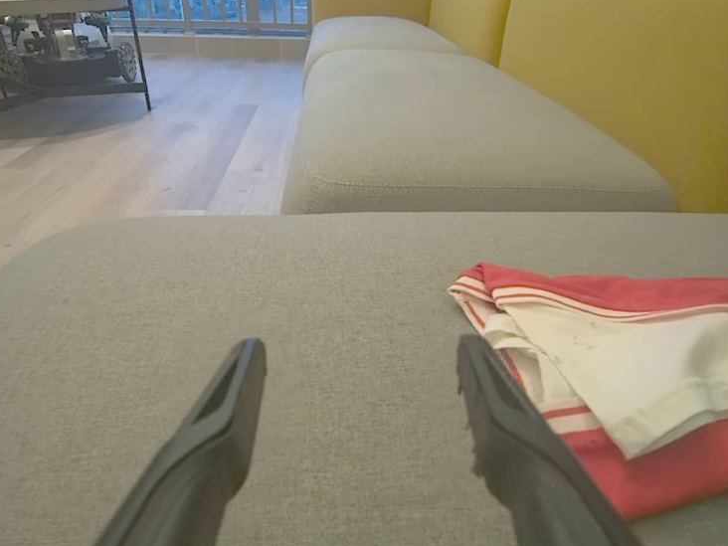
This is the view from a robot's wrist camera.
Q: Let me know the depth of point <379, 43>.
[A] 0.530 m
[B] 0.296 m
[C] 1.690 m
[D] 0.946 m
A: C
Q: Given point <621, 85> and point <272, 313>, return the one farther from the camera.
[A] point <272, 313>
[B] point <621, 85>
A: B
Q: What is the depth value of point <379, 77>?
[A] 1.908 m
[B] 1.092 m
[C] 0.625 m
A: B
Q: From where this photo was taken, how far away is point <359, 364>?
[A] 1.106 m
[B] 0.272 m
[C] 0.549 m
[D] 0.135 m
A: B
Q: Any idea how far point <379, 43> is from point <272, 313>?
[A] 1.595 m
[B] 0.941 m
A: A
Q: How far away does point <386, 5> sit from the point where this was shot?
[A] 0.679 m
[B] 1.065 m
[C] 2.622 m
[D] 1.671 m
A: C
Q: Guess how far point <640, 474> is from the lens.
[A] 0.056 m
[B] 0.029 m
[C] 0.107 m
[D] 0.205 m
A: D
